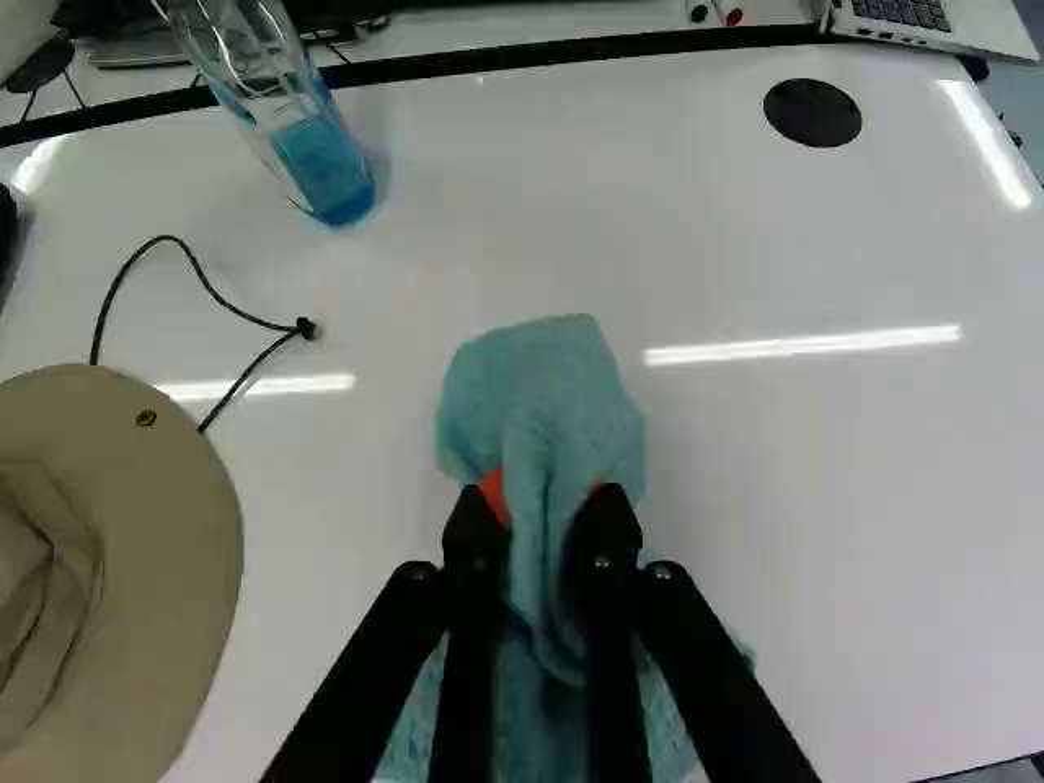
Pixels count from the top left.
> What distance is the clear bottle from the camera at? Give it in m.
0.221 m.
